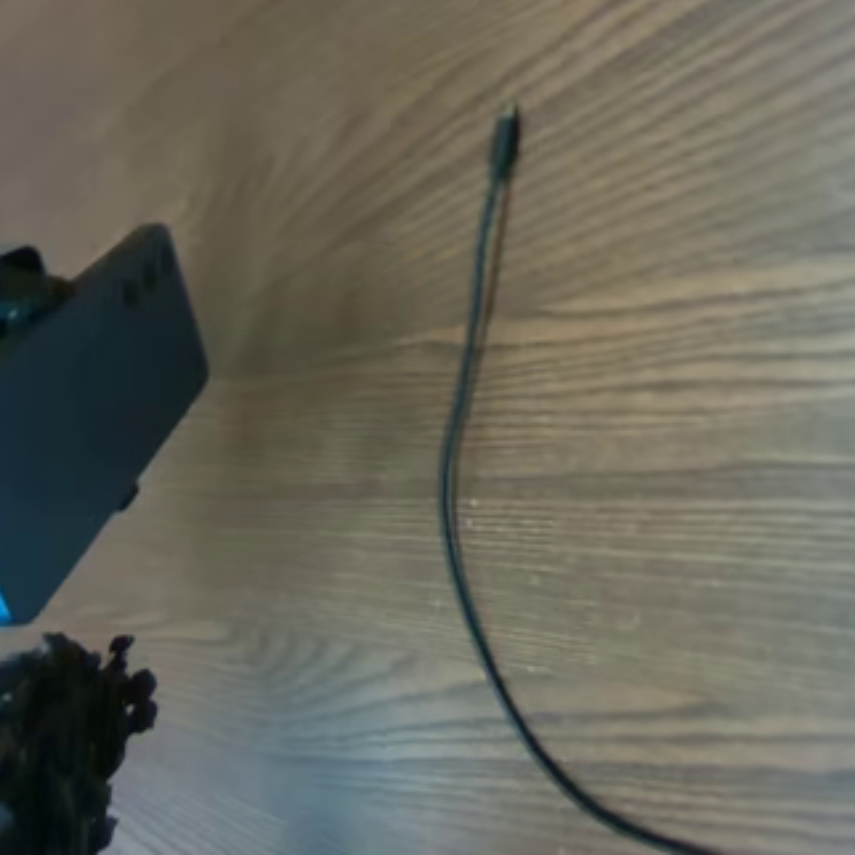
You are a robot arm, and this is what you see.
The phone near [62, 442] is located 0.237 meters from the end effector's fingertips.
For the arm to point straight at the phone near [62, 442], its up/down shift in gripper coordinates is 0.063 meters down.
